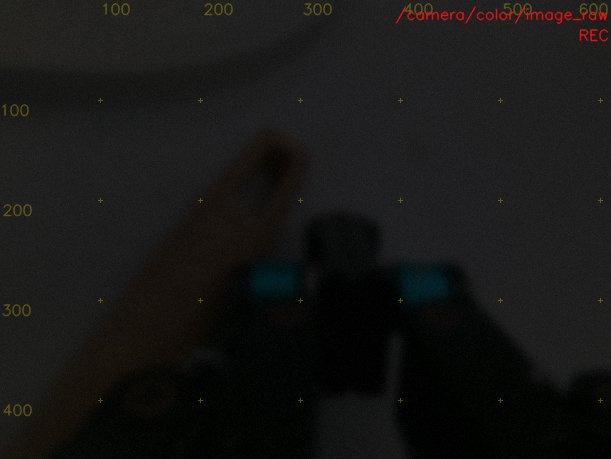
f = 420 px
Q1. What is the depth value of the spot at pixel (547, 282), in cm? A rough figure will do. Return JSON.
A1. {"answer_cm": 13}

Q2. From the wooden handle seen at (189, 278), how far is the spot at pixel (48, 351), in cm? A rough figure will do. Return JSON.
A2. {"answer_cm": 4}

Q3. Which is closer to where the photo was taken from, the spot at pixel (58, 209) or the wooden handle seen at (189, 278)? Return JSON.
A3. {"answer": "wooden handle seen at (189, 278)"}

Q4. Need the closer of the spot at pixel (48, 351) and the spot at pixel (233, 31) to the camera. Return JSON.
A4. {"answer": "spot at pixel (48, 351)"}

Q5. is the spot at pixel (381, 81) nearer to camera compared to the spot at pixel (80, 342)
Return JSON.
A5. {"answer": false}

